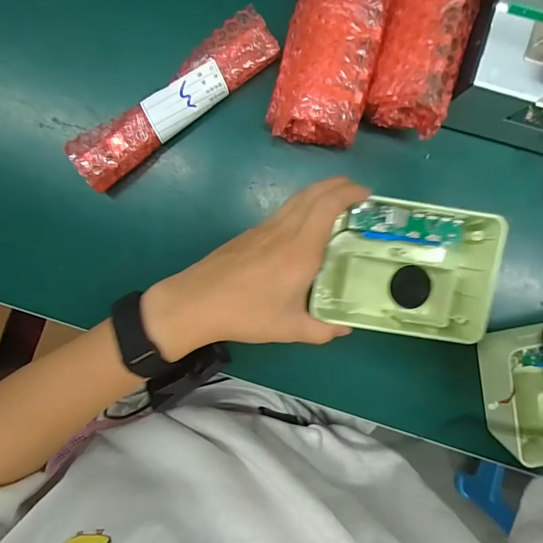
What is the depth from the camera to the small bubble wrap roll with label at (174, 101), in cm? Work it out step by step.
Edge pixels: (78, 173), (268, 28)
Actual span parallel to the image plane ≈ 20.1 cm
Span in the image = √((268 − 78)² + (173 − 28)²) = 239 px
Focal length ≈ 370 px
Distance from the camera = focal length × actual span / span in the image = 370 × 20.1 / 239 = 31.1 cm
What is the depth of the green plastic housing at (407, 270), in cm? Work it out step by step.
Edge pixels: (324, 256), (496, 283)
Actual span parallel to the image plane ≈ 15.0 cm
Span in the image = √((496 − 324)² + (283 − 256)²) = 174 px
Distance from the camera = focal length × actual span / span in the image = 370 × 15.0 / 174 = 31.9 cm
